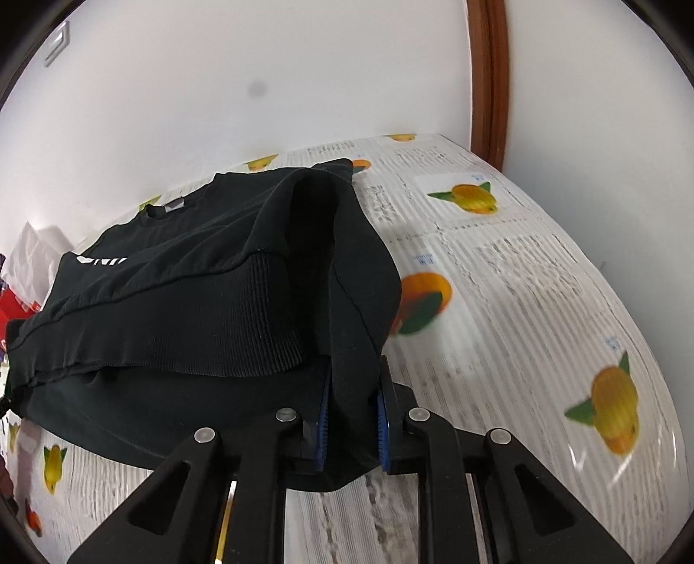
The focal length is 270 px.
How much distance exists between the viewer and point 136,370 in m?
0.148

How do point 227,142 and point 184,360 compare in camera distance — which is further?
point 227,142

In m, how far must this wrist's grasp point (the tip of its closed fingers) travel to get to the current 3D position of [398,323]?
0.050

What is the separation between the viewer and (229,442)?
6.6 cm

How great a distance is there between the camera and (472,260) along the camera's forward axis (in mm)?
193

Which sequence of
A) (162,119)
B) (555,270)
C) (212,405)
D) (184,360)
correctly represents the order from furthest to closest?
(162,119) > (555,270) > (184,360) > (212,405)

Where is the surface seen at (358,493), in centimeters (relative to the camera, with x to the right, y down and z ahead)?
(0.3, 9.7, 10.5)

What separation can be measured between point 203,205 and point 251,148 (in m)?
0.172

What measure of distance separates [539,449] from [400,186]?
10.80 inches

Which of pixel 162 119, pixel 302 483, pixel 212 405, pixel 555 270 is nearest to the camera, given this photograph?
pixel 302 483

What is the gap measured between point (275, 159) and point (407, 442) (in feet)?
1.447

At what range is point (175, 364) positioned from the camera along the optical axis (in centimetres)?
14.5

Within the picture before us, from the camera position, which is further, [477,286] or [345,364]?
[477,286]

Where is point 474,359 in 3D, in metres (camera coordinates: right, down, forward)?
(0.071, 0.038, 0.142)

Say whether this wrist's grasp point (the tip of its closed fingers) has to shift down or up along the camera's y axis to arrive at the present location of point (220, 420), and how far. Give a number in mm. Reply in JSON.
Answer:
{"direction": "down", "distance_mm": 29}

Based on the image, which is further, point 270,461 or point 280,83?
point 280,83

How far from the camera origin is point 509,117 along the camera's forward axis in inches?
13.28

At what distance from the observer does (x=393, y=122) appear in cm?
40.1

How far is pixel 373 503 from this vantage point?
0.331 ft

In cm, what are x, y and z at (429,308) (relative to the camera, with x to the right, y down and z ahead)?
(5.0, 0.9, 16.9)

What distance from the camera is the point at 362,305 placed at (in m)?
0.135

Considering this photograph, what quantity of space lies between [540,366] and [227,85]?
1.721 feet

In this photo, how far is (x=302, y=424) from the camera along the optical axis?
0.245ft

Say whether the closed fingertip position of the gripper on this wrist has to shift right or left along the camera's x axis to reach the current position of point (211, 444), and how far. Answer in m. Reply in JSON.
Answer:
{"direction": "left", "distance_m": 0.041}

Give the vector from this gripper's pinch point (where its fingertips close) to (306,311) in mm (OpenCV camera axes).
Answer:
(-28, -27, 24)

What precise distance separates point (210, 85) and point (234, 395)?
1.501 feet

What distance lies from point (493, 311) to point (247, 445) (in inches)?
6.34
